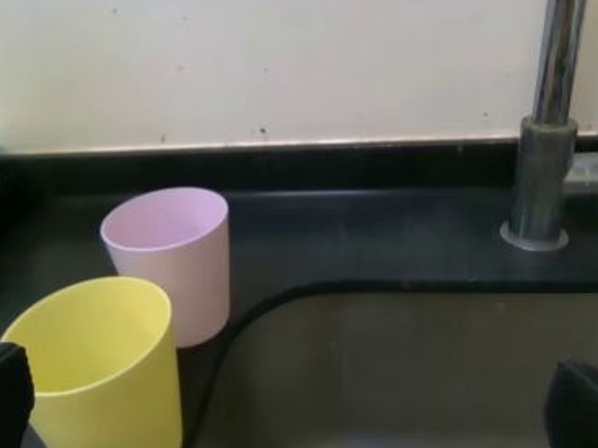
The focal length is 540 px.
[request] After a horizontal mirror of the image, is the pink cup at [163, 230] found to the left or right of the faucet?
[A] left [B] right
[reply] [B]
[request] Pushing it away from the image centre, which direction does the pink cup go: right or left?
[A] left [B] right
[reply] [A]
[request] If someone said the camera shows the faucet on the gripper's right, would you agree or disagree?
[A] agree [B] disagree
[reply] [A]
